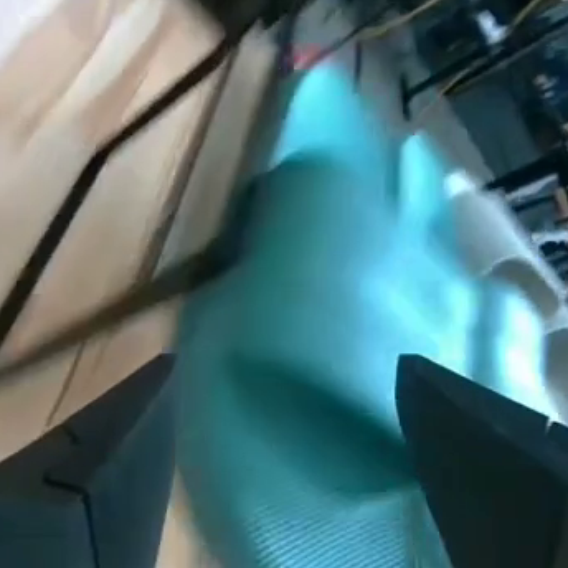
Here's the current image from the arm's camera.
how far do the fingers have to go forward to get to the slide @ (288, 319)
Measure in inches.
Something like 1.5 in.
